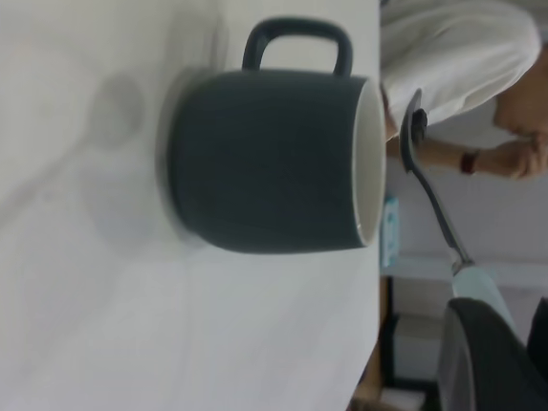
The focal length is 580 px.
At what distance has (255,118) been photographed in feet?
0.84

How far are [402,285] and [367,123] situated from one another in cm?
367.1

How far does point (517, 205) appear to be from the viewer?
1.51 metres

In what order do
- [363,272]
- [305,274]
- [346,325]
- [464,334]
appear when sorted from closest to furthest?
[464,334], [305,274], [346,325], [363,272]

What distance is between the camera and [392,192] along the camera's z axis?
1.60 meters

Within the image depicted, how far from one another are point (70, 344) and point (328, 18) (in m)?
0.41

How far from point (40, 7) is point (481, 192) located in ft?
4.81

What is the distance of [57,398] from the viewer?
8.51 inches

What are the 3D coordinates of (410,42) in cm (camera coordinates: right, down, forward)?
(21.0, -25.1, 90.4)

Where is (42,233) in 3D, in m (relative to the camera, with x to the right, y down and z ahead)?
(-0.080, 0.010, 0.205)

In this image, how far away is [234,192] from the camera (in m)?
0.26

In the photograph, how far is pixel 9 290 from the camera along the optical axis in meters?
0.19

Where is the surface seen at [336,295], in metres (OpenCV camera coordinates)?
(0.066, 0.096, 0.617)

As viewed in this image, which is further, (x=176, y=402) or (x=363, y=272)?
(x=363, y=272)

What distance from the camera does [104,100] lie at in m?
0.23

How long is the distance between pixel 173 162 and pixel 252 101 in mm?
47

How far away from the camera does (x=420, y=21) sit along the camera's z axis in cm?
90.3

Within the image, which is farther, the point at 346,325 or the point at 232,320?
the point at 346,325

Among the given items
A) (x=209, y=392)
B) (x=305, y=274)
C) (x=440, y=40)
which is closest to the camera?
(x=209, y=392)

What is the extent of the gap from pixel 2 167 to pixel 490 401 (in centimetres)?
16.1

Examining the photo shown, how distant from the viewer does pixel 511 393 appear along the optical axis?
3.49 inches

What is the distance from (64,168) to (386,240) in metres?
1.38

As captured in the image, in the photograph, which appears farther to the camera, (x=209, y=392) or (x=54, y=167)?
(x=209, y=392)
